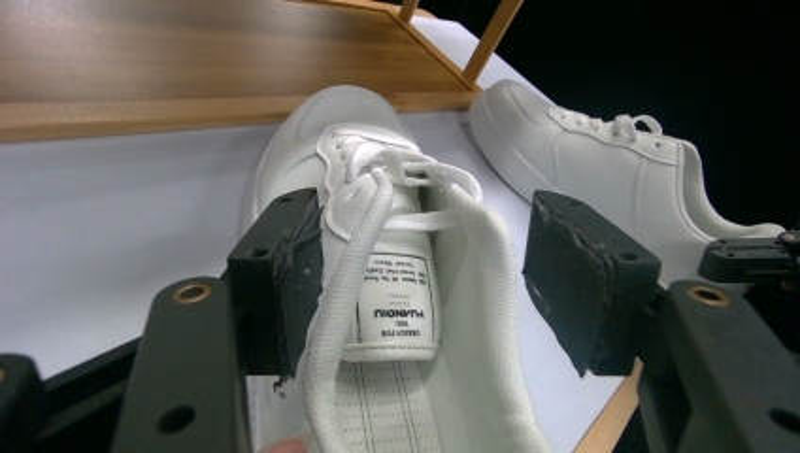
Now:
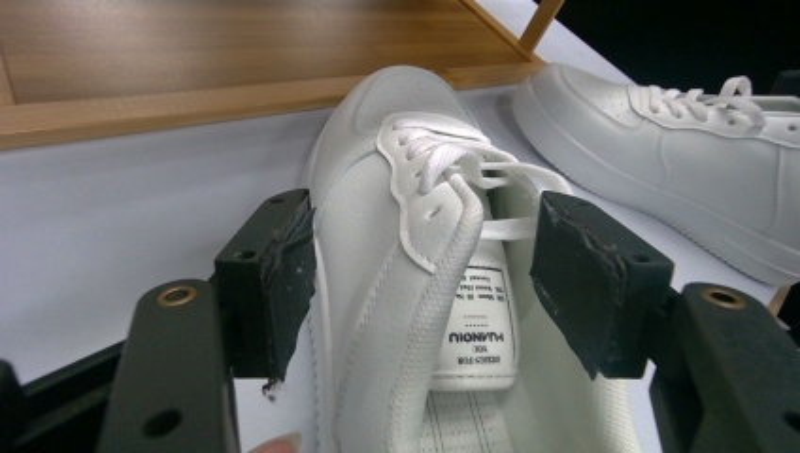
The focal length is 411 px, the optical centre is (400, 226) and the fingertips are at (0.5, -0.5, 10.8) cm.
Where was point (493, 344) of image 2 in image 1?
[414, 320]
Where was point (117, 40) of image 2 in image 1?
[74, 51]
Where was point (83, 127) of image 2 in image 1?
[35, 128]
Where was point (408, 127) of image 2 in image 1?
[345, 134]
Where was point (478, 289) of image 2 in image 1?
[402, 273]
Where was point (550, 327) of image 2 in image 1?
[463, 304]
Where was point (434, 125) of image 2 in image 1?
[370, 134]
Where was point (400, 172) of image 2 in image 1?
[334, 169]
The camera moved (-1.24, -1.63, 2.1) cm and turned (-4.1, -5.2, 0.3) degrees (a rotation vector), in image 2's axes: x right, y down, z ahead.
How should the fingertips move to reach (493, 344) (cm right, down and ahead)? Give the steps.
In image 1: (414, 320)
Lens distortion: small
Without the rotation = (414, 320) rotated by (4.1, 5.2, -0.3) degrees = (452, 290)
Parallax in y = 290 - 344 = -54 px
Pixels from centre = 290 - 226 = 64 px
Depth = (focal length * move down - pixels from centre * move ahead) / parallax = (411 * (-1.63) - 64 * 2.1) / (-54) = (-669.93 - 134.4) / (-54) = -804.33 / (-54) = 14.9 cm
Right of the camera = (x - centre x) * depth / focal length = (493 - 400) * 14.9 / 411 = 3.4 cm
Down from the camera = (y - centre y) * depth / focal length = (344 - 226) * 14.9 / 411 = 4.3 cm
Offset = (right, down, depth) - fingertips = (3.4, 4.3, 14.9) - (0.5, -0.5, 10.8) = (2.9, 4.8, 4.1) cm
Would the fingertips close on that exact spot? no
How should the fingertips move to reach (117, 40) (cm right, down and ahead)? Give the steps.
In image 1: (74, 51)
Lens distortion: small
Without the rotation = (74, 51) rotated by (4.1, 5.2, -0.3) degrees = (121, 30)
Parallax in y = 30 - 40 = -10 px
Pixels from centre = 30 - 226 = -196 px
Depth = (focal length * move down - pixels from centre * move ahead) / parallax = (411 * (-1.63) - (-196) * 2.1) / (-10) = (-669.93 - (-411.6)) / (-10) = -258.33 / (-10) = 25.8 cm
Right of the camera ≈ -17.9 cm
Down from the camera ≈ -11.8 cm
Offset = (right, down, depth) - fingertips = (-17.9, -11.8, 25.8) - (0.5, -0.5, 10.8) = (-18.4, -11.3, 15.0) cm
Would the fingertips close on that exact spot? no
